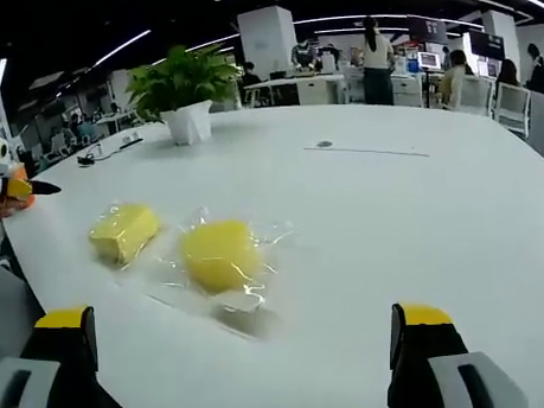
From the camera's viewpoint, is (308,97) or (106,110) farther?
(106,110)

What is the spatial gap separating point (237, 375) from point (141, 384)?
83mm

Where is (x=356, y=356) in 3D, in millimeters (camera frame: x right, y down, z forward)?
(68, 117, 160)

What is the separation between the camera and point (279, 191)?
40.7cm

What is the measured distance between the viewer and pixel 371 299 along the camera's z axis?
204 mm

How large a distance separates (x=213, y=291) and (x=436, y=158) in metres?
0.486

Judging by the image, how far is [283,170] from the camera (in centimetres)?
47.8

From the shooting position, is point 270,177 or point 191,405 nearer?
point 191,405

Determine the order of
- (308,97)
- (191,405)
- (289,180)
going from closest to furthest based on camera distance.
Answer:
(191,405)
(289,180)
(308,97)

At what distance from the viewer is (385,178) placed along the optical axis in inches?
15.45

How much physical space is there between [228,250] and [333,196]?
7.75 inches

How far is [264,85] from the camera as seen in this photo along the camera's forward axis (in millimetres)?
3235

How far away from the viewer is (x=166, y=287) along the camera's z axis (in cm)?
24.7

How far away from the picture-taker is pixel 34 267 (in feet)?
0.933

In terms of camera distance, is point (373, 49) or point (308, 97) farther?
point (308, 97)

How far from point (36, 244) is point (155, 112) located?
1.791ft

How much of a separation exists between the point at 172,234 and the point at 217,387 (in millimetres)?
236

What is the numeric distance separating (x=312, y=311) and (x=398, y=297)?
0.271 ft

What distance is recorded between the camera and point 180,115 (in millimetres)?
703

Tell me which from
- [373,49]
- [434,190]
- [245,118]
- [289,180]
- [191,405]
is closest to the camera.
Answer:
[191,405]

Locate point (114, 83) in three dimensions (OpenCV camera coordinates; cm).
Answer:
(-373.8, -294.9, 465.1)

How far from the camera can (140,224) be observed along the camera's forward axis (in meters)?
0.324

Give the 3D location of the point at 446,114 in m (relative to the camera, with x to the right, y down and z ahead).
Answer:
(0.696, -0.340, 0.760)
